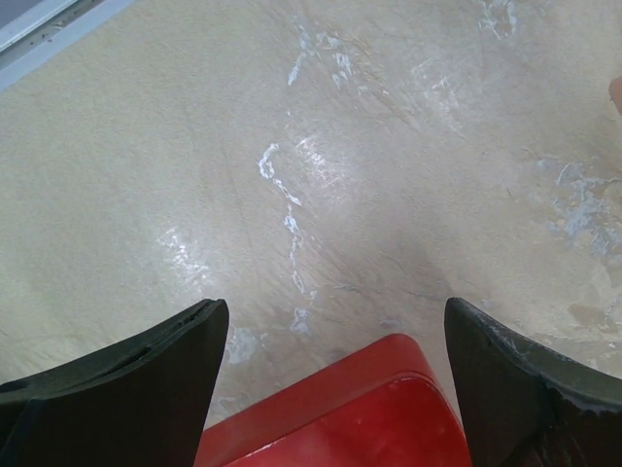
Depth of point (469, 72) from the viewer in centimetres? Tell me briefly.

Maybe 21.0 centimeters.

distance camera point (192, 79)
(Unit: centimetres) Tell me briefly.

Estimated at 22.6 centimeters.

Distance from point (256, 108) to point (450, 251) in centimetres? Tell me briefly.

Somewhere around 12.7 centimeters.

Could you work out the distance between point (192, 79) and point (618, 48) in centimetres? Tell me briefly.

Somewhere around 22.3 centimeters.

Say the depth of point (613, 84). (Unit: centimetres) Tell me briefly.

Looks like 19.9 centimeters.

